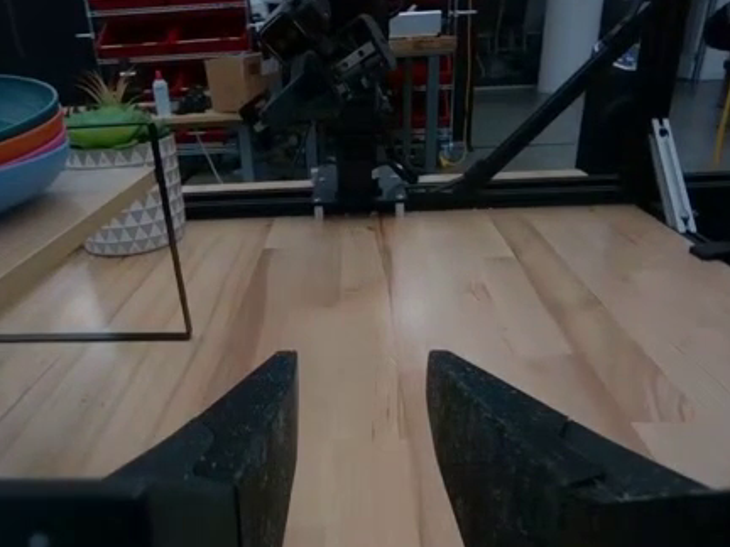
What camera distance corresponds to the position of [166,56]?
337.3 cm

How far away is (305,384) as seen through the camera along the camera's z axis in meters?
0.39

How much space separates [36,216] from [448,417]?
11.36 inches

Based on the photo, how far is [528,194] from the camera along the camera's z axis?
0.76 meters

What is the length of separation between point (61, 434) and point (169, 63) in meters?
3.56

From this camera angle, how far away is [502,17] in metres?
4.39

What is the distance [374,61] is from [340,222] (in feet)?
0.80

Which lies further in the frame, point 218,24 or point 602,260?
point 218,24

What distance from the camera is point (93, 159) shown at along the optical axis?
57.6cm

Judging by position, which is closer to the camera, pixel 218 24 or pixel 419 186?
pixel 419 186

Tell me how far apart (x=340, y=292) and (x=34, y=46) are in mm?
3874

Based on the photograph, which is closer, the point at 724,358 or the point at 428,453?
the point at 428,453

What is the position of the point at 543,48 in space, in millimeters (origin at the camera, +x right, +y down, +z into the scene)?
(1376, -1754, 4397)

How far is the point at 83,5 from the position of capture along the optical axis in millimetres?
3401

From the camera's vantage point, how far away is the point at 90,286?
557mm

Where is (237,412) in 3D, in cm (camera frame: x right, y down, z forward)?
(-1.8, 2.0, 7.6)

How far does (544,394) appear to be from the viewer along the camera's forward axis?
374mm

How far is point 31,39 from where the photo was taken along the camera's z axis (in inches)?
133.27

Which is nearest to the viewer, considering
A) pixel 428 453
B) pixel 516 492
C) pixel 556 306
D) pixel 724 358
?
pixel 516 492

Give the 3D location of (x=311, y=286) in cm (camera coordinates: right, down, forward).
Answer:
(-5.4, 1.3, 54.3)

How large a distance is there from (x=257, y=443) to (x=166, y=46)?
383.4 cm

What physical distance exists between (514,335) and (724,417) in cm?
14.6

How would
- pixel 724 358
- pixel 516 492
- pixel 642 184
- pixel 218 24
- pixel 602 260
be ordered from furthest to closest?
pixel 218 24 > pixel 642 184 > pixel 602 260 > pixel 724 358 > pixel 516 492
